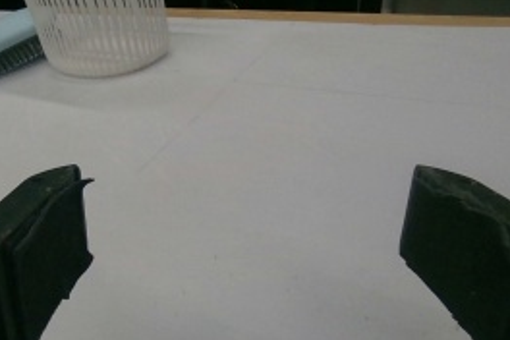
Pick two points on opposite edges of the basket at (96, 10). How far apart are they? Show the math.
Physical size ~ 11.1 cm
Opposite edges: (36, 21), (162, 0)
Size in pixels = sqrt((162 - 36)**2 + (21 - 0)**2) = 128 px
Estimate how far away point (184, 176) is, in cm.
24.4
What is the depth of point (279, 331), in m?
0.16
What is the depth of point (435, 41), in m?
0.36
